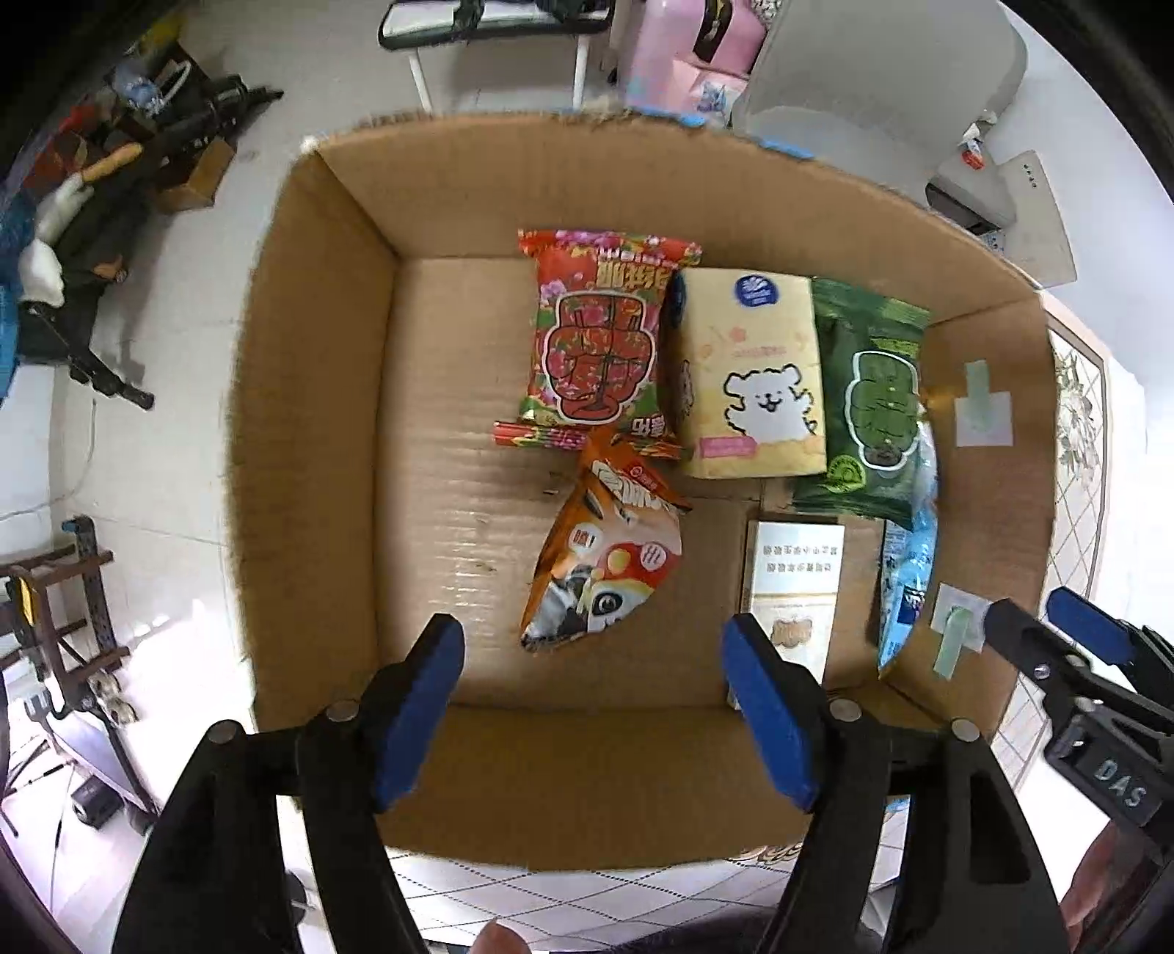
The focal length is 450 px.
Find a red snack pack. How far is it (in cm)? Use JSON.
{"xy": [613, 544], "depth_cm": 17.7}
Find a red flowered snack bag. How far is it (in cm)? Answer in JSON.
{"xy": [601, 282], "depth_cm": 18.3}
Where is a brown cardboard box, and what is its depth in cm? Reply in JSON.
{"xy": [385, 343], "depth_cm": 20.5}
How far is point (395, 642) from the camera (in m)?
0.221
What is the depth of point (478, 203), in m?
0.154
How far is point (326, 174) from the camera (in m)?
0.112
